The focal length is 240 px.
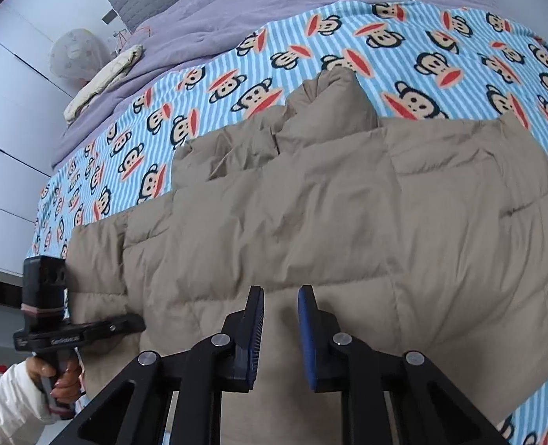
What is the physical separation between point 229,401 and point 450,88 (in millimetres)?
418

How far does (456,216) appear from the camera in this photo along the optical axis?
0.123 meters

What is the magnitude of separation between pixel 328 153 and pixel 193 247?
4.74 inches

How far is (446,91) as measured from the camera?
8.88 inches

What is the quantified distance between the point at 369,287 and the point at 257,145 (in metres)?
0.166

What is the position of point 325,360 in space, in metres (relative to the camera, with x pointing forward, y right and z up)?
(0.070, 0.017, -0.046)

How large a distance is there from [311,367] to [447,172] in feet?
0.517

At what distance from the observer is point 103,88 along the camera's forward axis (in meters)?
0.626

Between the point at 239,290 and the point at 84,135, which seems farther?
the point at 84,135

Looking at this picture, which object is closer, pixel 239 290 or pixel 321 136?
pixel 239 290

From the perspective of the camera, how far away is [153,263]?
19.3cm

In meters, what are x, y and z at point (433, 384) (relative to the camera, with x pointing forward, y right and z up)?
(0.049, 0.049, -0.049)

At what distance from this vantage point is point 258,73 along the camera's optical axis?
362 millimetres

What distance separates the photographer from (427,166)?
0.474 feet

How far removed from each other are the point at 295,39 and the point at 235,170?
328 mm

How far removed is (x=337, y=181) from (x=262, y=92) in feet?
0.811

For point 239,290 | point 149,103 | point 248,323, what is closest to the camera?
point 248,323

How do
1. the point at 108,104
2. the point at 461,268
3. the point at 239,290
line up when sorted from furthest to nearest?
the point at 108,104, the point at 239,290, the point at 461,268

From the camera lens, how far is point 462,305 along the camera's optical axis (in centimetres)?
10.7

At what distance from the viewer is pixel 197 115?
0.386 metres

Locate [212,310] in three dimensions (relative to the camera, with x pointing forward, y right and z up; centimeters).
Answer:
(16.4, -4.5, -6.4)

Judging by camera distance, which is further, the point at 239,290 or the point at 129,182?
the point at 129,182

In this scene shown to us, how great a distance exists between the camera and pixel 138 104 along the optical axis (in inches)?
18.35
